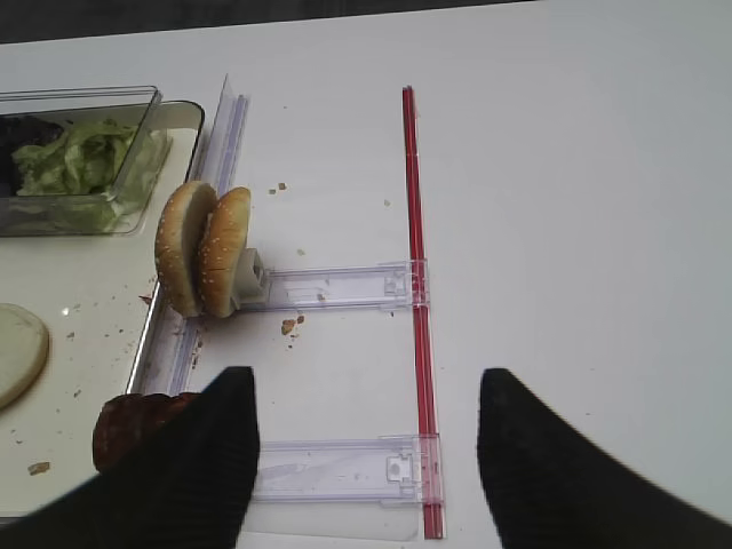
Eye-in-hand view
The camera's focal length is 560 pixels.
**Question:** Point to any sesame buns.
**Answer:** (207, 252)

